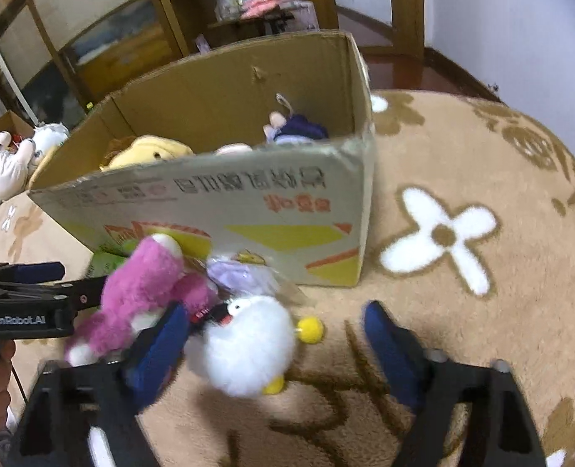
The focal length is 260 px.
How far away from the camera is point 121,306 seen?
109mm

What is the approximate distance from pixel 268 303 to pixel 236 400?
2.76 inches

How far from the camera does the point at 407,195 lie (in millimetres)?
182

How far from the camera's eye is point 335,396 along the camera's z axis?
121 mm

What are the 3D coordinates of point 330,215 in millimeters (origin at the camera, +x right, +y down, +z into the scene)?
(17, -7, 97)

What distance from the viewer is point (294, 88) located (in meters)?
0.186

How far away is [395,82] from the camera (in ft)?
3.954

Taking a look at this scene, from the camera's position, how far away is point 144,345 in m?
0.072

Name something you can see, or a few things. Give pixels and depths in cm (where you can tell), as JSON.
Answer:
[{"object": "cardboard box", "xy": [235, 204], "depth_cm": 9.8}, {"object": "purple doll", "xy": [298, 131]}, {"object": "white fluffy duck", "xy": [248, 341], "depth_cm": 10.7}, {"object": "bagged lilac toy", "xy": [235, 277], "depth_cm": 13.1}, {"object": "pink plush", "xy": [144, 287], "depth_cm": 11.2}, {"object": "tan flower-patterned rug", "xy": [464, 250], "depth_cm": 14.8}]

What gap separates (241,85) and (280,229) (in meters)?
0.151

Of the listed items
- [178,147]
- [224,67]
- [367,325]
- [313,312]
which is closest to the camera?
[367,325]

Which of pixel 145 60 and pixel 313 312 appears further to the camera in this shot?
pixel 145 60

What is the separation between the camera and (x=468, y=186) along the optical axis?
0.566ft

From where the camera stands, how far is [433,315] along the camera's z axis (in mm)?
133

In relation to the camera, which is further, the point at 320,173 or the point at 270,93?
the point at 270,93

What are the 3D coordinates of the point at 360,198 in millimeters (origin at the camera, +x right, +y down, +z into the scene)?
(26, -12, 86)

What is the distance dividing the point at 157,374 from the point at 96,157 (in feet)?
0.748

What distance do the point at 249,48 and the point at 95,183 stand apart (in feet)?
0.493
